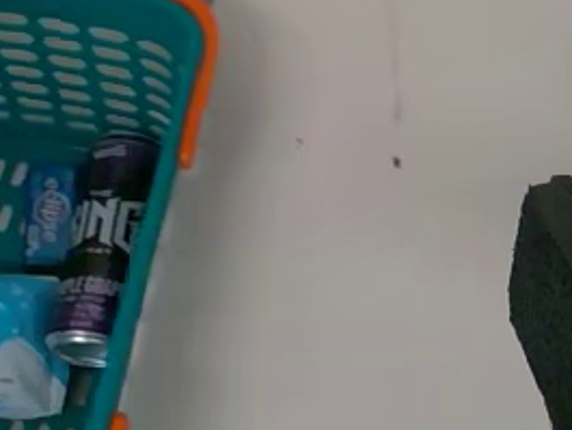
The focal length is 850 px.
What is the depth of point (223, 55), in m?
0.531
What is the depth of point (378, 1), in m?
0.552
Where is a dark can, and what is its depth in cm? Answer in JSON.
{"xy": [117, 182], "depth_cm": 57.3}
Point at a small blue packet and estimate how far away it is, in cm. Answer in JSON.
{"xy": [48, 204], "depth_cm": 59.8}
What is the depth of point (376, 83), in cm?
52.2
